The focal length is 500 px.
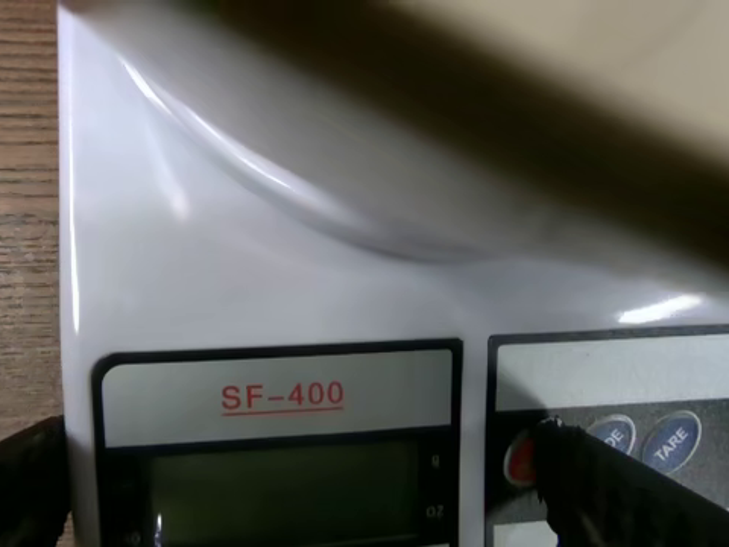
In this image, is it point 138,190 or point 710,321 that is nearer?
point 138,190

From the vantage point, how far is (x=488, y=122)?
0.306ft

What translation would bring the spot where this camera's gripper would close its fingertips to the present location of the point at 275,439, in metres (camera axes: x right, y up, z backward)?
(-0.006, 0.004, 0.006)

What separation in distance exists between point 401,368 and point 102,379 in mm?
54

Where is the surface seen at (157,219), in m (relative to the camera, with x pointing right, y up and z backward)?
(-0.037, 0.010, -0.085)

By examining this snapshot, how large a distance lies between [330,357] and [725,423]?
84 mm

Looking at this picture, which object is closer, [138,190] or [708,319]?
[138,190]

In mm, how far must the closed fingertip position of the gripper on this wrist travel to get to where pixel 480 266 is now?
47

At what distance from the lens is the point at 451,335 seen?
0.10 m

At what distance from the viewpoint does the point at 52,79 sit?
0.342 ft

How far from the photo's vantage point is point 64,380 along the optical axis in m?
0.08

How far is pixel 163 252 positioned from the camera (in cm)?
8.5

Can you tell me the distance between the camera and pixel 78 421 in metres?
0.08

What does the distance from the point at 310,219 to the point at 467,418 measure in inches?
1.90

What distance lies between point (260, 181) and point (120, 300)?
0.03 m

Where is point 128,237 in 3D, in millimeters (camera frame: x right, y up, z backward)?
(-42, 6, -84)

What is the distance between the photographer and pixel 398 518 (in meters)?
0.10

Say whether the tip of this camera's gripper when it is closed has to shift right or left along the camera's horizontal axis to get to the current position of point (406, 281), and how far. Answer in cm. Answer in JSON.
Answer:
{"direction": "right", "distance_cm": 1.7}

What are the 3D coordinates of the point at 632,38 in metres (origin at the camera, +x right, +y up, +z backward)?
(0.046, 0.041, -0.089)

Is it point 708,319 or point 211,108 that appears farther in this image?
point 708,319

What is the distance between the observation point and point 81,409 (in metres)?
0.08

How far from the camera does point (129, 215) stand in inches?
3.32

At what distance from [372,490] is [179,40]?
9.0 centimetres

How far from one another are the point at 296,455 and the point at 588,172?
76 mm
